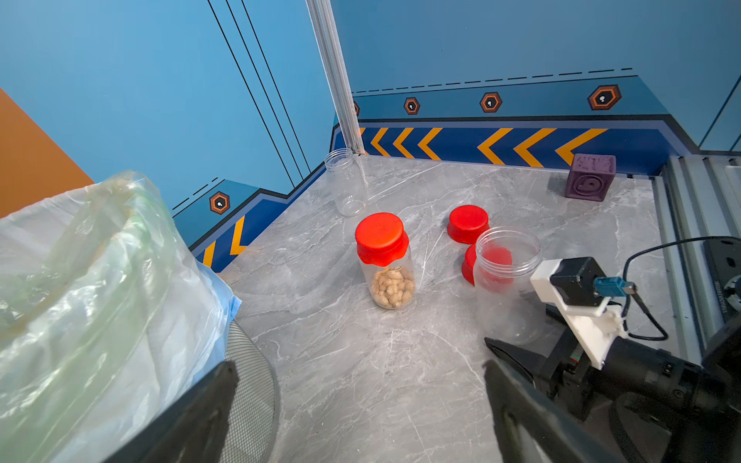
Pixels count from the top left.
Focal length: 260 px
Q1. Teleop here, how wide is the red lid at [382, 238] so I can set the jaws?
A1. Approx. 6.4 cm.

Q2. I'm wondering how far the purple cube at [592, 168] is from the red lid at [382, 238].
A2. Approx. 40.1 cm.

Q3. Of the red lid at [382, 238] and the purple cube, which one is farther from the camera?
A3. The purple cube.

